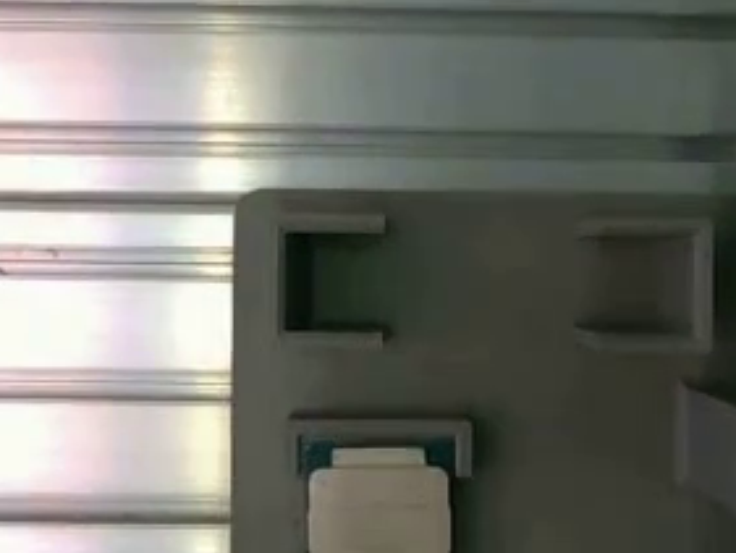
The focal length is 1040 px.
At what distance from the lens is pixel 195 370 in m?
0.34

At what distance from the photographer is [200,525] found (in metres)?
0.34

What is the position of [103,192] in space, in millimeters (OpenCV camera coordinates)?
(-85, -27, 335)

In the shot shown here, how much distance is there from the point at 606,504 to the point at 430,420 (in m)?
0.07

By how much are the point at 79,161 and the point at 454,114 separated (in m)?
0.12

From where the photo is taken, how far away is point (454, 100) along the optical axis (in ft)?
1.09

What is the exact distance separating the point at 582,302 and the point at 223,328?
11.5cm

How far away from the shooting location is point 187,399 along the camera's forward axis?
336 mm

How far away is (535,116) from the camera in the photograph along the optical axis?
1.090ft

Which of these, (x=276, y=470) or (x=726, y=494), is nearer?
(x=726, y=494)

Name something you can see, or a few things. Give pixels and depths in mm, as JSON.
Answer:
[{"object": "tray", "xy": [567, 386], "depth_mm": 329}, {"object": "cpu", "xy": [373, 530], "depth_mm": 316}]

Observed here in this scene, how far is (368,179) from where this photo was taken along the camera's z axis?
0.33 meters

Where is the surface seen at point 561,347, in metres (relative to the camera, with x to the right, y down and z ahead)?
(0.062, 0.022, 0.328)

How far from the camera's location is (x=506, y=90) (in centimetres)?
33.2

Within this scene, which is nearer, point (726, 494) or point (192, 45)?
point (726, 494)

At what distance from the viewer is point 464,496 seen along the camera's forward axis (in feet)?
1.08

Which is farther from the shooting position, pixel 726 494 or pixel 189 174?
pixel 189 174

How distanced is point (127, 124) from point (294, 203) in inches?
2.37
